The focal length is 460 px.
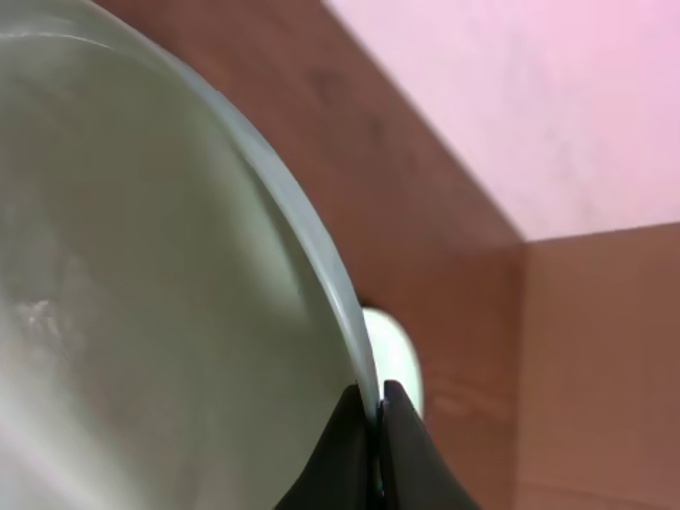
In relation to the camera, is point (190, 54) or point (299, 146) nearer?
point (190, 54)

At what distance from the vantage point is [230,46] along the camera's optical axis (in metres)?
0.38

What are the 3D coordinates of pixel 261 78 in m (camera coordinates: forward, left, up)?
(0.407, 0.069, 0.155)

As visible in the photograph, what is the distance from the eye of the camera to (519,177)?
2.213ft

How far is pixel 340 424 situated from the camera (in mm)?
74

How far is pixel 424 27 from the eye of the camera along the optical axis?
476mm

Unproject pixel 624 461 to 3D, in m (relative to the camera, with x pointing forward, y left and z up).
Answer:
(0.604, -0.387, -0.281)

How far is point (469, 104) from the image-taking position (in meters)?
0.56

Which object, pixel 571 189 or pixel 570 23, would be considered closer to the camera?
pixel 570 23

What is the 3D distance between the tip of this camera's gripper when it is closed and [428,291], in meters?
0.49

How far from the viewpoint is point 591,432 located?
25.34 inches

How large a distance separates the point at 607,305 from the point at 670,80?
1.162 ft

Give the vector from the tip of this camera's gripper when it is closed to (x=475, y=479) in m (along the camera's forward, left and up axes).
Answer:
(0.511, -0.177, -0.266)

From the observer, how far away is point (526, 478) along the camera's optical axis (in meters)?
0.68

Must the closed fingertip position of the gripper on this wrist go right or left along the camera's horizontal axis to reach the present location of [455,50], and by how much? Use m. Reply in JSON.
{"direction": "right", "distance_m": 0.122}

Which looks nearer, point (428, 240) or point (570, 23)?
point (570, 23)

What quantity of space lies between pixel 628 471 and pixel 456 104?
53.9cm

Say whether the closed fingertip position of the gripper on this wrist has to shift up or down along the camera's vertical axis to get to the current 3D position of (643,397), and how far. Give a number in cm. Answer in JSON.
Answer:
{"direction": "down", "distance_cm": 16.3}

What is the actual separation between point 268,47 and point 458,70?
22.5 centimetres

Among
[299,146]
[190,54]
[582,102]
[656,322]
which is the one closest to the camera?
[190,54]

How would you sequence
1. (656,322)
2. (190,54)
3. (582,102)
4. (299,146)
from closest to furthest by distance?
(190,54)
(299,146)
(582,102)
(656,322)

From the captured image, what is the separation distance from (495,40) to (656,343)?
480 millimetres

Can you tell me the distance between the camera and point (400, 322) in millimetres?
520

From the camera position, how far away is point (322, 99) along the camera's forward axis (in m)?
0.46

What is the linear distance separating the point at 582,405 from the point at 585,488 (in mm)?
111

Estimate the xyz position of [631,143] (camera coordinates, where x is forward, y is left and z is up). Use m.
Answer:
(0.558, -0.367, 0.140)
